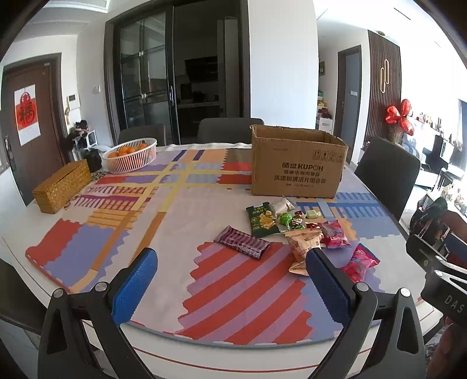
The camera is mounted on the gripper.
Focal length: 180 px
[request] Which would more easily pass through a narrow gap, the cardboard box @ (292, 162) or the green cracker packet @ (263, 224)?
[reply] The green cracker packet
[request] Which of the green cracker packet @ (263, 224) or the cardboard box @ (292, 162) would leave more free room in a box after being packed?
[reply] The green cracker packet
